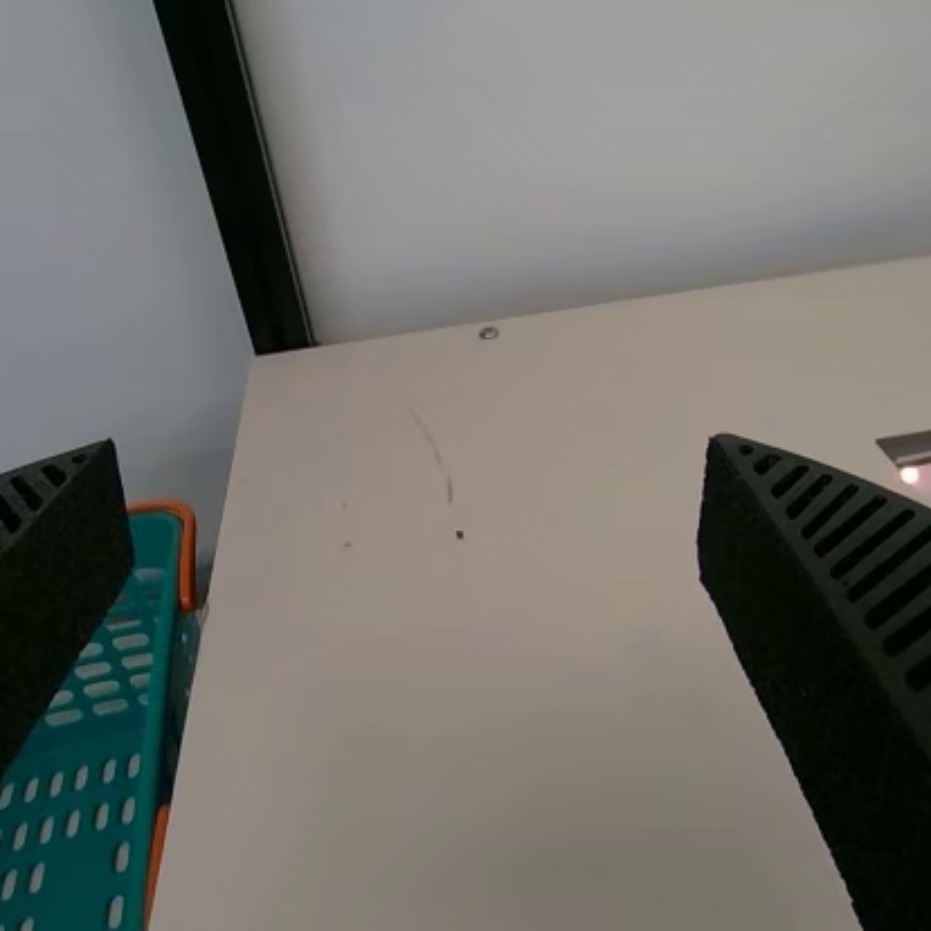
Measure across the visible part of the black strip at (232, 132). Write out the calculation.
Physical size ≈ 4.0 cm
Endpoints: (196, 143), (257, 126)
Size in pixels = √((257 - 196)² + (143 - 126)²) = 63 px
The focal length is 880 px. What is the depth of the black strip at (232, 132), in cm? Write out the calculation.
Depth = focal length × physical size / size in pixels = 880 × 4.0 / 63 = 55.9 cm
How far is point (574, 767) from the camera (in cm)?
34.1
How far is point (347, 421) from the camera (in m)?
0.55
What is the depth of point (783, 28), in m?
0.59
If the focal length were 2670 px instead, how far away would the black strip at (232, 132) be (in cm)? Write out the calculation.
Depth = focal length × physical size / size in pixels = 2670 × 4.0 / 63 = 169.5 cm
